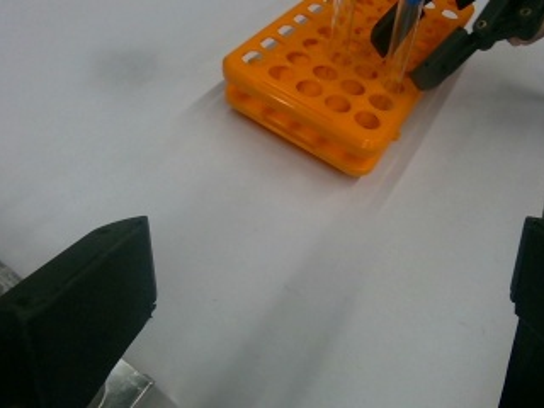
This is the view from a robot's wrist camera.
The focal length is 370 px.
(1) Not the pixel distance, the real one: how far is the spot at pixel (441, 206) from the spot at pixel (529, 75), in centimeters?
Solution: 22.6 cm
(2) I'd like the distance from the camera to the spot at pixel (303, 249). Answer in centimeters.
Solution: 23.5 cm
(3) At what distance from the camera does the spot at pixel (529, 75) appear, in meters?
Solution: 0.367 m
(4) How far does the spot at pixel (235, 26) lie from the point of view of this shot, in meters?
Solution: 0.356 m
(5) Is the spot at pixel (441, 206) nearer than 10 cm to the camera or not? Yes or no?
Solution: No
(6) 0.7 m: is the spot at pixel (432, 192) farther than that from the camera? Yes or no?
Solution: No
